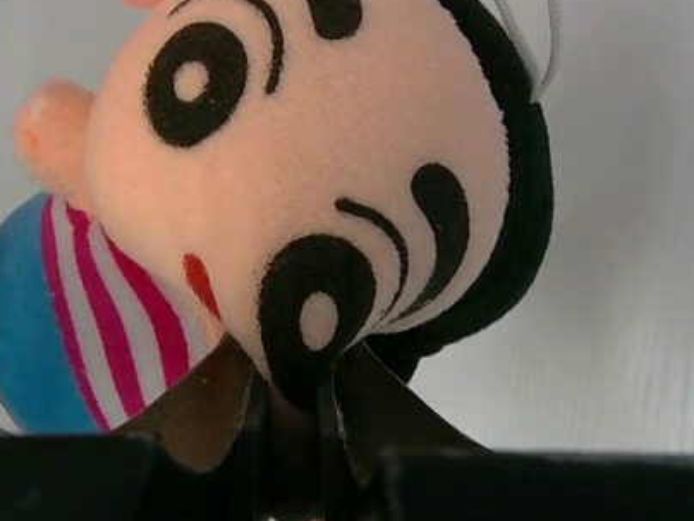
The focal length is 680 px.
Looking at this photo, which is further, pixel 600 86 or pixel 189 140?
pixel 600 86

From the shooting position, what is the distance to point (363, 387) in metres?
0.093

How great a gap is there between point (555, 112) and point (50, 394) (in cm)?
22.3

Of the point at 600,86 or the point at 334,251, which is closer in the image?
the point at 334,251

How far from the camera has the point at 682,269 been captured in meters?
0.258

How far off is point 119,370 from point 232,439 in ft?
0.287

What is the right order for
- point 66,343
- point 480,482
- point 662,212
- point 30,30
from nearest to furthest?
point 480,482, point 66,343, point 662,212, point 30,30

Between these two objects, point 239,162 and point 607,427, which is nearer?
point 239,162

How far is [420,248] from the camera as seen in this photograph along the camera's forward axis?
0.353 ft

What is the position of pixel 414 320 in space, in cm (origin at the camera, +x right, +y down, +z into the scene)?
(1.2, 1.1, 12.1)

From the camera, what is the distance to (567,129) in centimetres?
28.1

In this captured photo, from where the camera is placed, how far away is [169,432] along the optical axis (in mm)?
76

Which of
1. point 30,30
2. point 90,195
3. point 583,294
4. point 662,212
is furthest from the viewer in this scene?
point 30,30

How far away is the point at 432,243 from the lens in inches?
4.30

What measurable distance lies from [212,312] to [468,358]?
22.7 centimetres

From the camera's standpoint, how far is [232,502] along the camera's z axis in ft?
0.152

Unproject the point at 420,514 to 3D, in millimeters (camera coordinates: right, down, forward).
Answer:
(3, 12, 33)

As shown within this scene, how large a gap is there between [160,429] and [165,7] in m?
0.071

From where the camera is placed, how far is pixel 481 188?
113 mm

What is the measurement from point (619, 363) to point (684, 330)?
0.028 metres

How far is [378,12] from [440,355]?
0.790ft

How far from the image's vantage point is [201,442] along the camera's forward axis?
7.2 centimetres

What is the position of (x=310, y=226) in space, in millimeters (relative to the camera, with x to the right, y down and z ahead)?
(-5, -5, 98)
